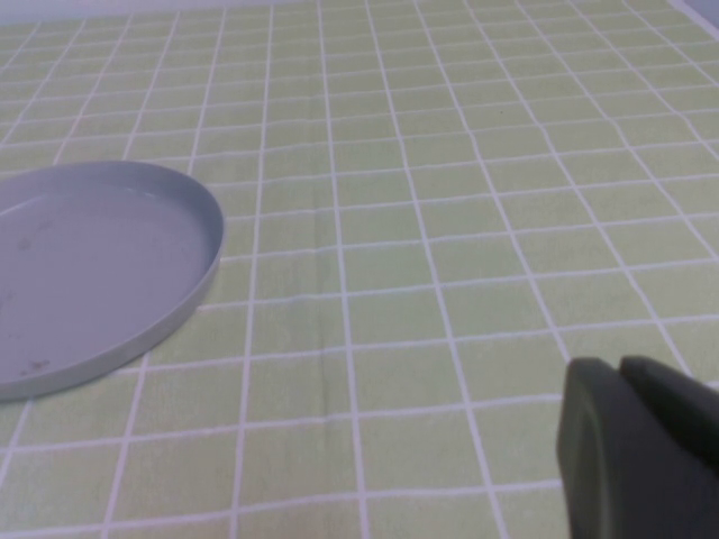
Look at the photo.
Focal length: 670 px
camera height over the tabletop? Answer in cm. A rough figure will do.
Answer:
About 23 centimeters
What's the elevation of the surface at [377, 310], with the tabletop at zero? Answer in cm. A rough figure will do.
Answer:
About 0 centimeters
